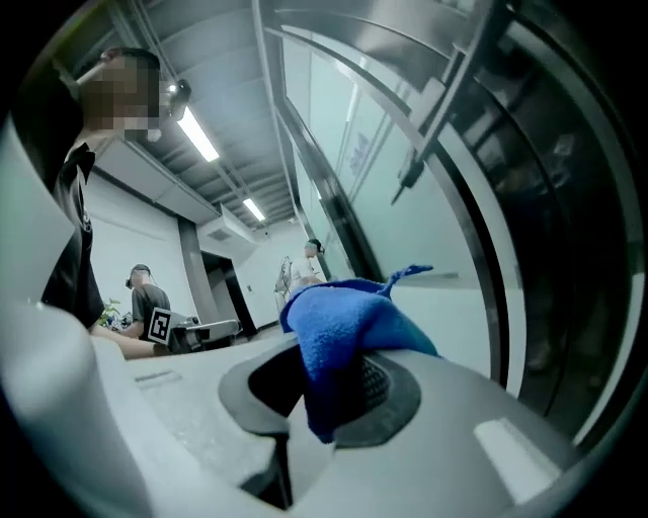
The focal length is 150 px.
the spot at (334, 169)/the spot at (440, 236) closer to camera ... the spot at (440, 236)
the spot at (211, 248) distance from viewpoint ... 336.8 centimeters
the spot at (360, 151)/the spot at (244, 166) farther from lens ... the spot at (244, 166)
the spot at (247, 200) camera depth ... 314.8 centimeters
